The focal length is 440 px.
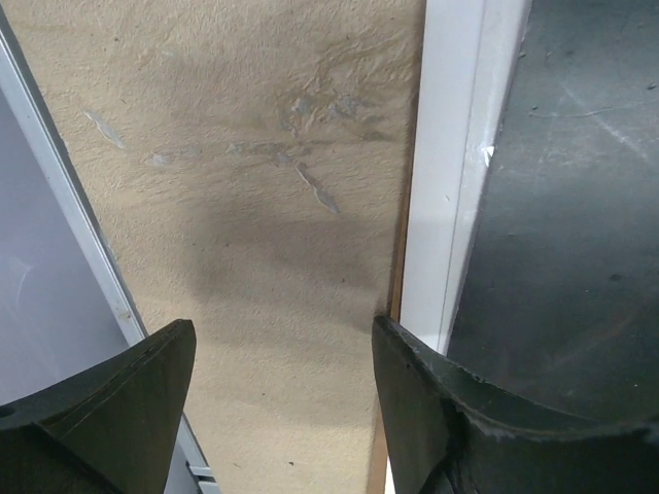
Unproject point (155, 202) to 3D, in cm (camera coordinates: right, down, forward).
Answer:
(-5.4, -1.4, 13.6)

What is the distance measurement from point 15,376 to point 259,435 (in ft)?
0.35

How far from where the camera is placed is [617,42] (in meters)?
0.10

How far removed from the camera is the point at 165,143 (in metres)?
0.12

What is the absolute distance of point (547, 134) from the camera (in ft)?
0.35

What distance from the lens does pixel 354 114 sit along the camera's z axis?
0.11m

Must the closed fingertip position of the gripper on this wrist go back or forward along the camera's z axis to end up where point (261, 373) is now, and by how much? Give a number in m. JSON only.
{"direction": "forward", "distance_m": 0.029}

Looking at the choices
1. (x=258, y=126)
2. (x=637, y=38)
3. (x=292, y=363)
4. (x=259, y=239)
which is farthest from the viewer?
(x=292, y=363)

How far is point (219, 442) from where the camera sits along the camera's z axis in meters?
0.21

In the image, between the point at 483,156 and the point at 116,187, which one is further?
the point at 116,187

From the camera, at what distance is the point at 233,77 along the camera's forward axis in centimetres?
11.1

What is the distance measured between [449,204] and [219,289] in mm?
82

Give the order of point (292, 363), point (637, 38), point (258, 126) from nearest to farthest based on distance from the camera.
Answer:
1. point (637, 38)
2. point (258, 126)
3. point (292, 363)

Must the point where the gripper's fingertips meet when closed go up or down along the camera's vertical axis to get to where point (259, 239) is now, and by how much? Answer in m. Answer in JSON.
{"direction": "up", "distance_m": 0.029}

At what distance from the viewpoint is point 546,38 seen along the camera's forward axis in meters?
0.10

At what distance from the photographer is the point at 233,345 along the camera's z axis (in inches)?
6.64

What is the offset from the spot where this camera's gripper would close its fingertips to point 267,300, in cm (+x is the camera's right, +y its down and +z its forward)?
(-0.6, -0.8, 0.6)

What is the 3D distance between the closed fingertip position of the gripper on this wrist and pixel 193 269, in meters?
0.04

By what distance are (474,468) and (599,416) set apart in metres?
0.12

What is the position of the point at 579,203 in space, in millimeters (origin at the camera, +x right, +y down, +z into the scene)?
(64, -11, 116)

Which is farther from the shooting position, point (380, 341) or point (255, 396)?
point (255, 396)

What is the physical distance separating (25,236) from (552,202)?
0.18 m

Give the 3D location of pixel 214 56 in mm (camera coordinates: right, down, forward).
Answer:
(-29, -48, 109)

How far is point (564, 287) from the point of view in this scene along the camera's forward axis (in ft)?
0.43

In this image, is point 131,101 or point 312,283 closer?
point 131,101

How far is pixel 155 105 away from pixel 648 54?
0.12 meters
